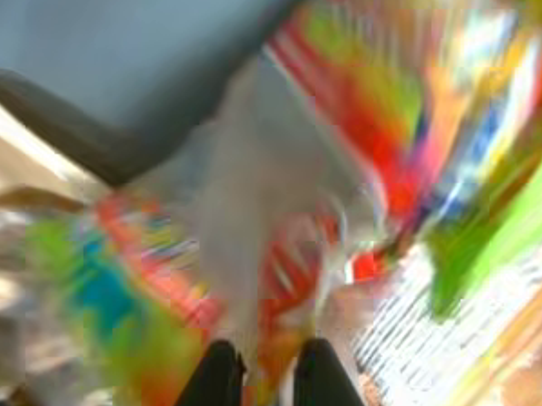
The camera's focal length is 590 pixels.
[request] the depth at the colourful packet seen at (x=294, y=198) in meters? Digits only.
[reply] 0.147
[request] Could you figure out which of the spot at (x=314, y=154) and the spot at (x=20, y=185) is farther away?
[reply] spot at (x=20, y=185)
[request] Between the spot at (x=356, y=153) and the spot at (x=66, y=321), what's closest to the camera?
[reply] spot at (x=356, y=153)
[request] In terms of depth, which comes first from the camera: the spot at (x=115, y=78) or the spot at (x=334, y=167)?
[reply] spot at (x=334, y=167)
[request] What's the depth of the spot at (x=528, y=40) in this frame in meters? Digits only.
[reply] 0.141
